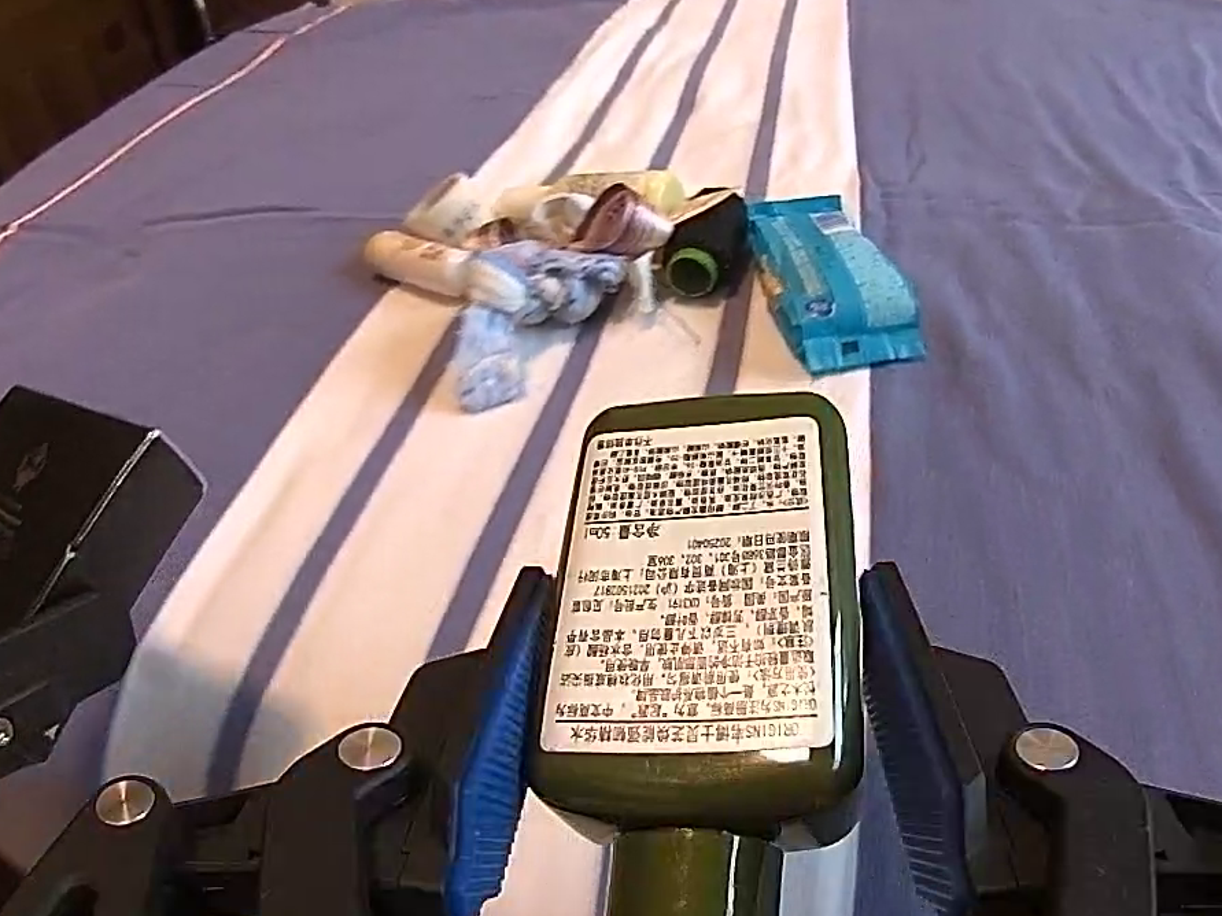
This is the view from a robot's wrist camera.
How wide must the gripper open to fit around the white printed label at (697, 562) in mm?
33
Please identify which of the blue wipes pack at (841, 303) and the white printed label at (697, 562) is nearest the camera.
white printed label
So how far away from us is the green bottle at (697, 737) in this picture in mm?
86
